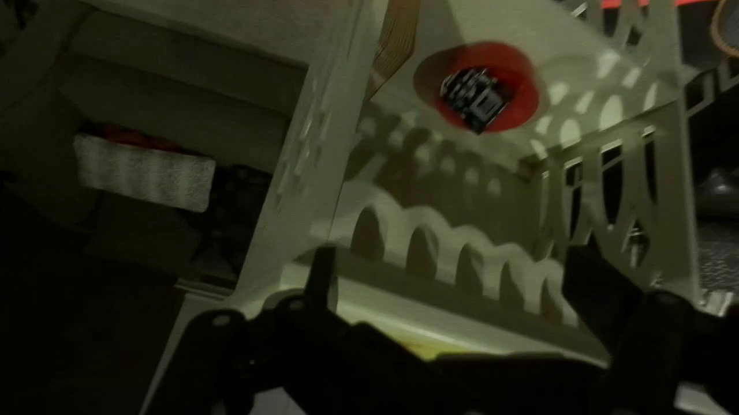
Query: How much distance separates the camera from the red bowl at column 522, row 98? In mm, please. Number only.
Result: 486
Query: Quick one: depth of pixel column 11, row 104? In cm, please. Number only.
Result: 137.8
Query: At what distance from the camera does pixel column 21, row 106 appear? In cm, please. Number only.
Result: 140.5
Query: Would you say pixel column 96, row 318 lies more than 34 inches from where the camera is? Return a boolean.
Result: True
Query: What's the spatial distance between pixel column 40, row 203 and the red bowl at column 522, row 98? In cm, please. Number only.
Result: 200.4
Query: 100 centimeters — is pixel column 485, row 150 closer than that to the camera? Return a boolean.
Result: True
